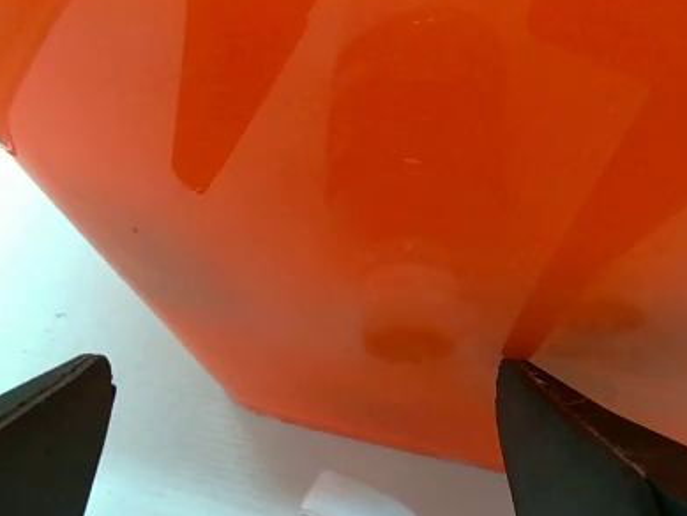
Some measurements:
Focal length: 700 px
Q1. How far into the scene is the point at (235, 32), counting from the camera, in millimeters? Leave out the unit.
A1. 86

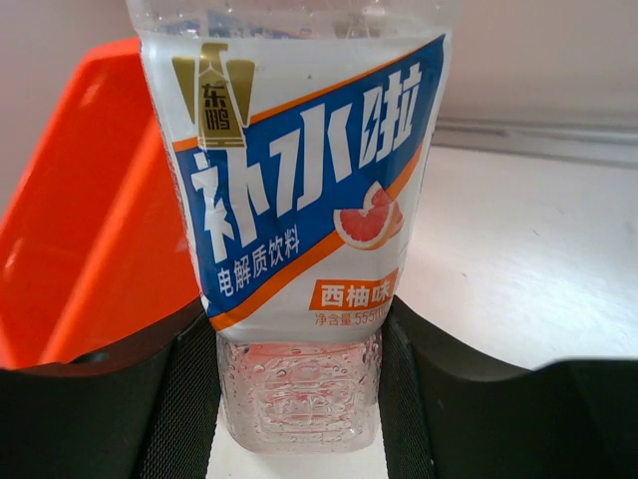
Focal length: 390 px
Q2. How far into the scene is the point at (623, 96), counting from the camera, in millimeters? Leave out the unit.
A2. 377

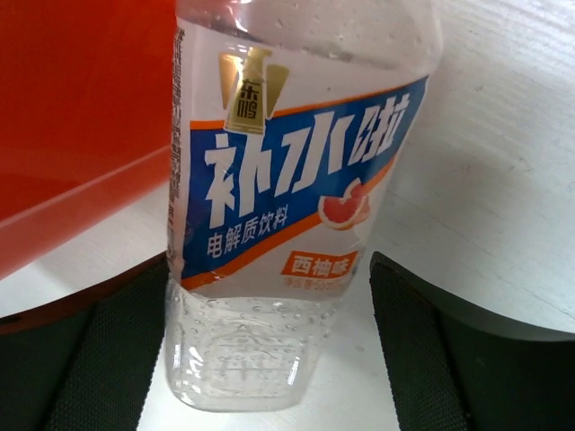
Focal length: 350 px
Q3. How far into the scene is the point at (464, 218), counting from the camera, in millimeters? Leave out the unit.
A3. 138

